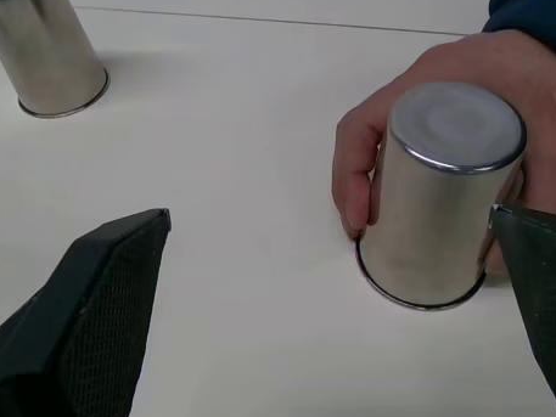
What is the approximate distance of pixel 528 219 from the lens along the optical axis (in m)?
0.090

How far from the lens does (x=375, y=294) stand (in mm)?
214

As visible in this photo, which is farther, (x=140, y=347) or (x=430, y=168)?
(x=430, y=168)

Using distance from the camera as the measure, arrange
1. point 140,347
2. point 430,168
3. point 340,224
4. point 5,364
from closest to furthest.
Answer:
point 5,364, point 140,347, point 430,168, point 340,224

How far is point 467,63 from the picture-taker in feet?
0.610

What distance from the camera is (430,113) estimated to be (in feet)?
0.549

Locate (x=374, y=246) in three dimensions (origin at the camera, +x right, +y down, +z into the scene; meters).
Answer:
(0.041, 0.016, 0.206)

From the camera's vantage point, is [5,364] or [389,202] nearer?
[5,364]

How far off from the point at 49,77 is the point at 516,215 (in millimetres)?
274

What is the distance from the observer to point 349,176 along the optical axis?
20.6 centimetres

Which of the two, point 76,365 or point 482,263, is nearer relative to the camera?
point 76,365

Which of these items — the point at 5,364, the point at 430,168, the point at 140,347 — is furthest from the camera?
the point at 430,168

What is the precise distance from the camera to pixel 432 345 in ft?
0.645

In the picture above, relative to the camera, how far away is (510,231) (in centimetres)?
9.8

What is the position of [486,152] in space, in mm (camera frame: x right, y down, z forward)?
(68, -18, 155)

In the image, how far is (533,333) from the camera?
0.090 m

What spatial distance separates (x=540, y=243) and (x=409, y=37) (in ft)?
0.913

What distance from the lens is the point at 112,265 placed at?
7.3cm

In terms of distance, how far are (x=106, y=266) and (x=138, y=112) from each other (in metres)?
0.244

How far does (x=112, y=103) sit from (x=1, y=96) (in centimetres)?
7.8

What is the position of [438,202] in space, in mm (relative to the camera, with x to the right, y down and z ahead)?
(55, -2, 164)

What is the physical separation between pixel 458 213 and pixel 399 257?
0.120ft

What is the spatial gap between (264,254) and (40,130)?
168mm
